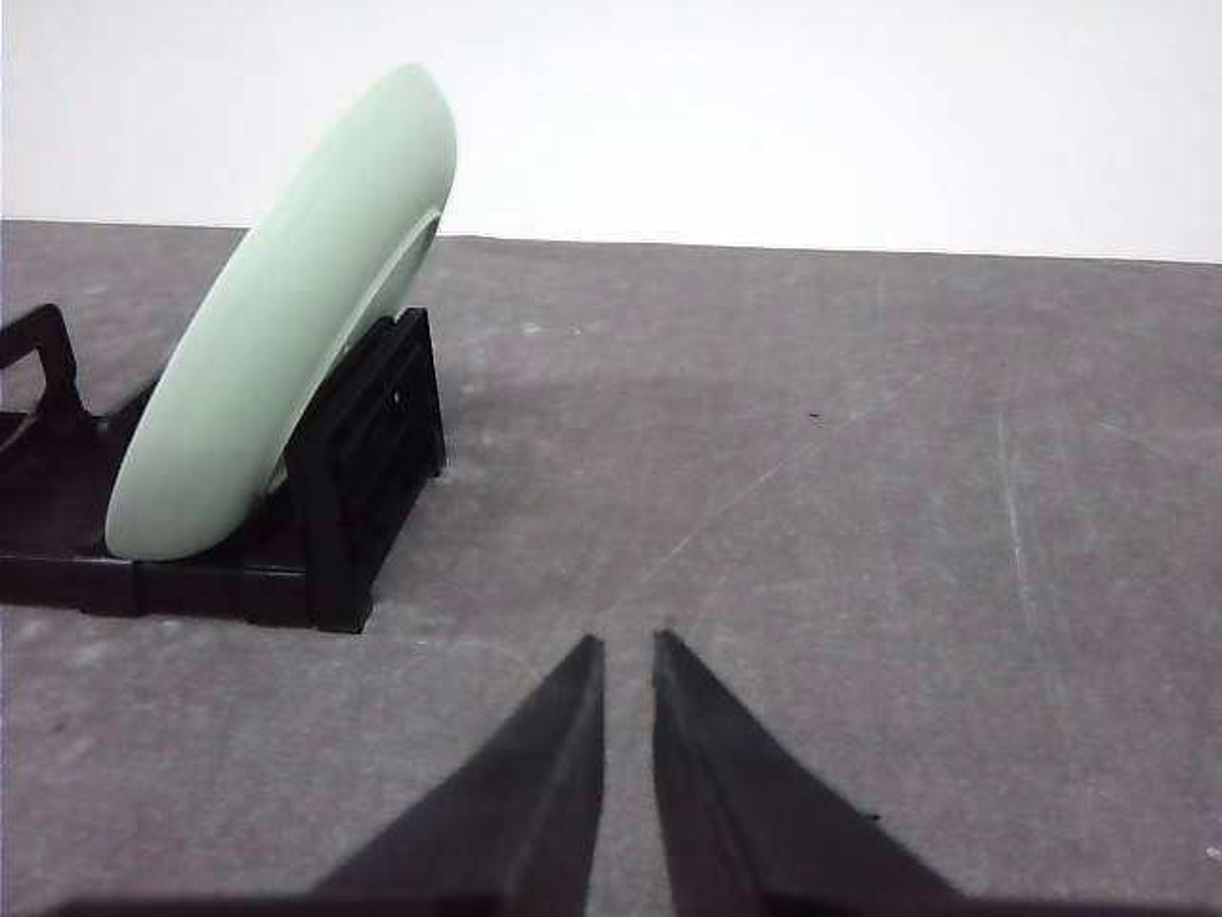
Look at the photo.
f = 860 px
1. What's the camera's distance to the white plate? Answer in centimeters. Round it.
24 centimeters
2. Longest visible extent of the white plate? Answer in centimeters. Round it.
17 centimeters
